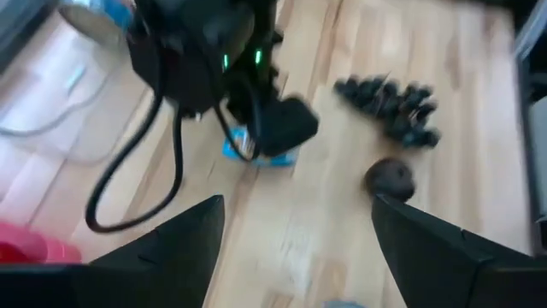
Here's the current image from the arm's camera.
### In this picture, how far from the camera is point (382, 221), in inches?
Approx. 3.9 inches.

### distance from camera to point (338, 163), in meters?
Approx. 0.365 meters.

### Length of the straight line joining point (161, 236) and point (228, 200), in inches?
Approx. 10.5 inches.

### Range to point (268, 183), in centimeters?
Approx. 34.5 centimeters.

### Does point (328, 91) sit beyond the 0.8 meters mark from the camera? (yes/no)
No.

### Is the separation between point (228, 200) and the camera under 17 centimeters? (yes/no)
No.

